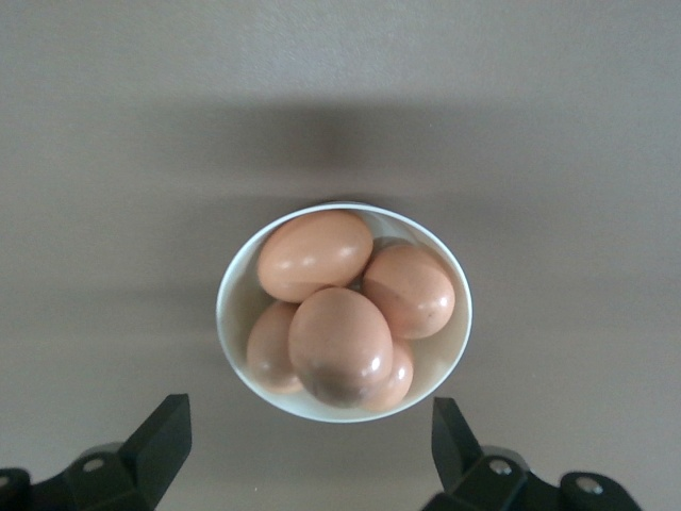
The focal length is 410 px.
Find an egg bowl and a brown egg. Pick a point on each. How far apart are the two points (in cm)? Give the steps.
Egg bowl: pixel (242, 298), depth ~ 20.8 cm
Brown egg: pixel (320, 249), depth ~ 18.9 cm
Gap across the image ~ 4.7 cm
Depth gap = 20.8 - 18.9 = 1.9 cm
Distance = sqrt(gap across the image**2 + depth gap**2) = sqrt(4.7**2 + 1.9**2) = 5.1 cm
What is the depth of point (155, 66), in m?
0.192
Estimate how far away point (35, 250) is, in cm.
22.7
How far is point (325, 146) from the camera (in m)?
0.207
